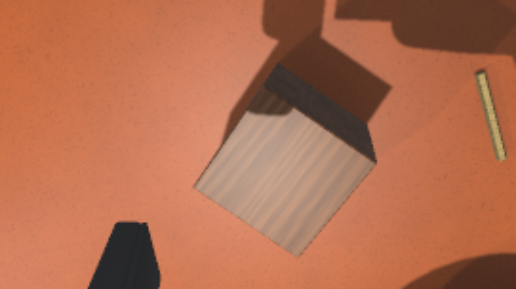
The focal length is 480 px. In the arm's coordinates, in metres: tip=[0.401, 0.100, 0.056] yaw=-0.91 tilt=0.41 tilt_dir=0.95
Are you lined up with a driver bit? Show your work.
Driver bit: pixel (490, 115)
Going straight down, the gripper lands at: (342, 147)
Offset right in the picture ≈ 0.068 m
Offset up in the picture ≈ 0.001 m
Picture right, in the arm's axes = (cos(yaw), sin(yaw)) = (cos(-0.91), sin(-0.91)) = (0.614, -0.790)
Picture up, in the arm's axes = (-sin(yaw), cos(yaw)) = (0.790, 0.614)
Move = offset right × picture right + offset up × picture up = 0.068 × (0.614, -0.790) + 0.001 × (0.790, 0.614) = (0.043, -0.053) m
Target = tip + move = (0.401, 0.100) + (0.043, -0.053) = (0.444, 0.047) m
Distance to move = √(0.043² + (-0.053)²) = 0.068 m
Lined up (within 0.02 m)? 0.068 ≥ 0.02, so no
